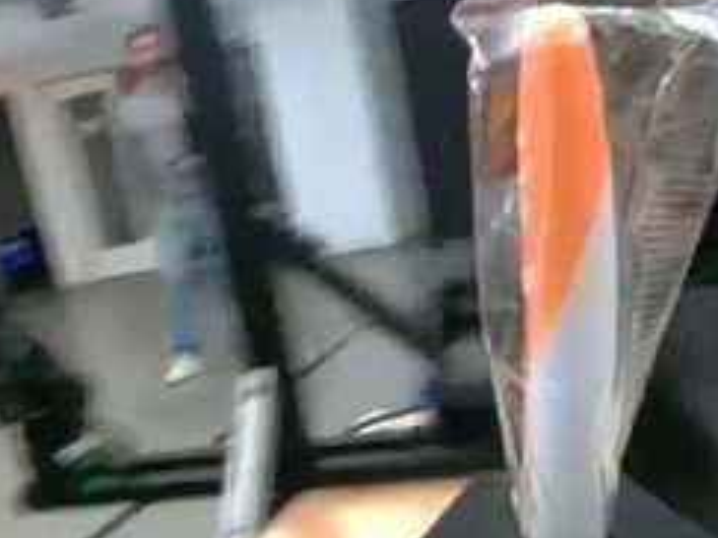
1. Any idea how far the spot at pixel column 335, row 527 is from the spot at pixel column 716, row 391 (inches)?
21.6 inches.
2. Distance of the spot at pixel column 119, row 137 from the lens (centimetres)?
546.9 centimetres.
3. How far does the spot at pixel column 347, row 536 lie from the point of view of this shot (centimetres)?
69.0 centimetres.
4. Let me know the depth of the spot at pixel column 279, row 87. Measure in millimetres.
5337 millimetres.
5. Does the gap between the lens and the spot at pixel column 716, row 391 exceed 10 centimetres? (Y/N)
Y.
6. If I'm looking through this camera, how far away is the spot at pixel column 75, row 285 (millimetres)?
5726 millimetres.
